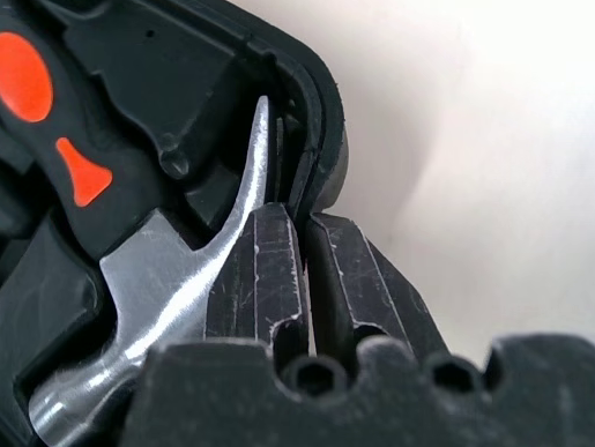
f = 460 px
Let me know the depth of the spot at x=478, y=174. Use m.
Looks like 0.129 meters.
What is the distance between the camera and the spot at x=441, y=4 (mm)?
Roughly 138 millimeters from the viewpoint.
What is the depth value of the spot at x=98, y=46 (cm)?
12.2 centimeters, roughly.
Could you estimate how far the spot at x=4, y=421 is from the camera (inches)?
4.4 inches.
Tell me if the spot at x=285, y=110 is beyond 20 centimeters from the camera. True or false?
False
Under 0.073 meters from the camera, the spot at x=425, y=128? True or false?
False
